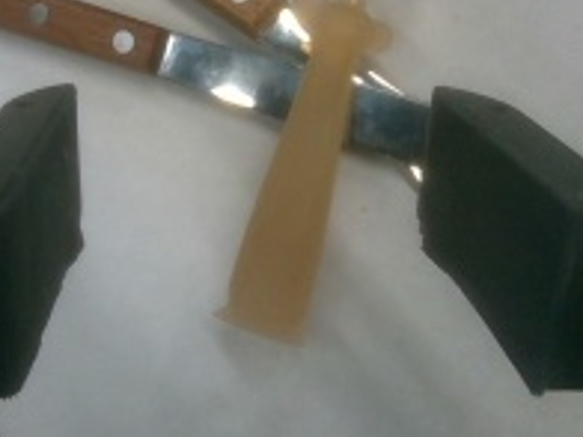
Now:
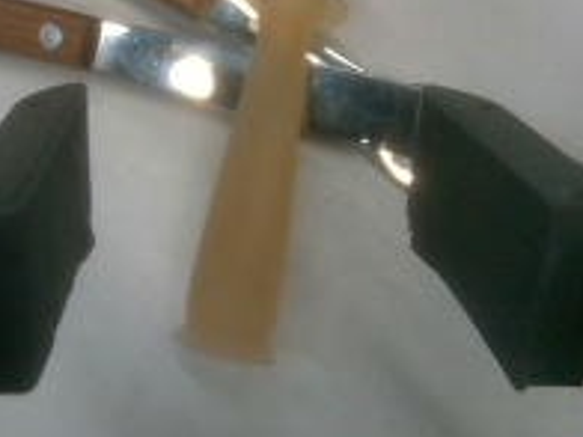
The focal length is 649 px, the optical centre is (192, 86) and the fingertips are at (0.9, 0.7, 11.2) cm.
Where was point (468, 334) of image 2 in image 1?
[484, 337]
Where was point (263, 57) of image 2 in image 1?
[312, 76]
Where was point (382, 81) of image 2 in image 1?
[419, 105]
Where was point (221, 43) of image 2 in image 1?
[275, 60]
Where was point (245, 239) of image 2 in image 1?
[285, 233]
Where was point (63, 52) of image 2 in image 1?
[134, 57]
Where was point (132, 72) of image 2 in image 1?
[193, 80]
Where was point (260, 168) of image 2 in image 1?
[303, 172]
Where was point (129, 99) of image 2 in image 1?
[188, 104]
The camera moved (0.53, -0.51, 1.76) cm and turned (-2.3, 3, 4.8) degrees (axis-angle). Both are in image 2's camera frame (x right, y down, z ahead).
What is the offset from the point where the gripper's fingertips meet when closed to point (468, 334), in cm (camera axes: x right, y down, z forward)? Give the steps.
Same point in image 1: (484, 337)
Lens distortion: small
With the camera's turn undone = (484, 337) rotated by (2.3, -3, -4.8) degrees = (458, 279)
Disparity in y = 279 − 334 = -55 px
Pixels from centre = 279 − 86 = 193 px
Depth = (focal length × move down − pixels from centre × move ahead) ÷ disparity = (649 × (-0.51) − 193 × 1.76) ÷ (-55) = (-330.99 − 339.68) ÷ (-55) = -670.67 ÷ (-55) = 12.2 cm
Right of the camera = (x − centre x) × depth ÷ focal length = (468 − 192) × 12.2 ÷ 649 = 5.2 cm
Down from the camera = (y − centre y) × depth ÷ focal length = (334 − 86) × 12.2 ÷ 649 = 4.7 cm
Offset = (right, down, depth) − fingertips = (5.2, 4.7, 12.2) − (0.9, 0.7, 11.2) = (4.3, 4.0, 1.0) cm
Between the fingers? no
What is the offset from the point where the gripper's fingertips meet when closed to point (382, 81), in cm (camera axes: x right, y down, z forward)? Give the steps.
Same point in image 1: (419, 105)
Lens distortion: small, but there's too little parallax to triangulate reliably
Estimated depth ≈ 14.0 cm
Right of the camera = (x − centre x) × depth ÷ focal length = (382 − 192) × 14.0 ÷ 649 = 4.1 cm
Down from the camera = (y − centre y) × depth ÷ focal length = (81 − 86) × 14.0 ÷ 649 = -0.1 cm
Offset = (right, down, depth) − fingertips = (4.1, -0.1, 14.0) − (0.9, 0.7, 11.2) = (3.2, -0.8, 2.8) cm
Between the fingers? no
